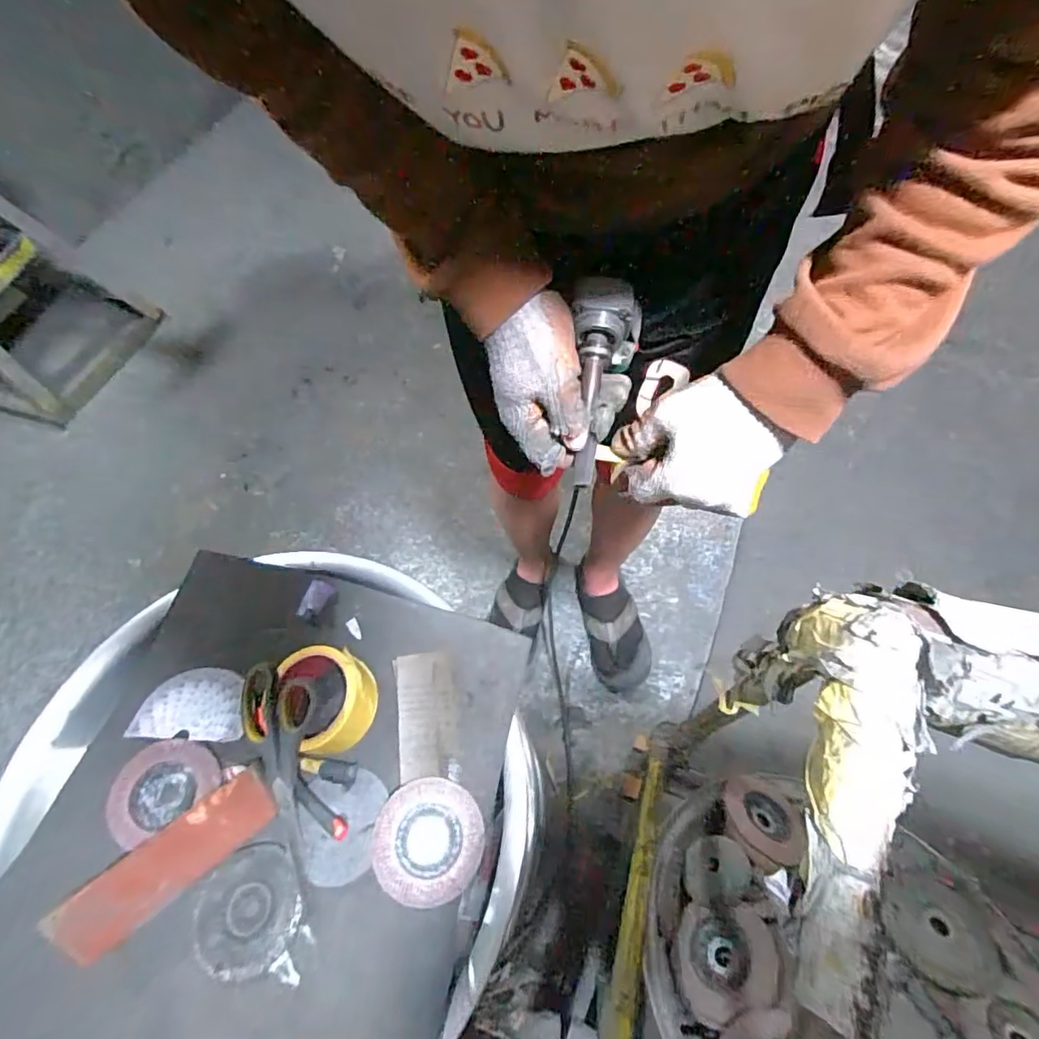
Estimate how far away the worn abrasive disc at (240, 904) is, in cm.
44.4
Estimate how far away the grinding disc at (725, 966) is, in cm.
48.4
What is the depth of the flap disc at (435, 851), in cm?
46.1
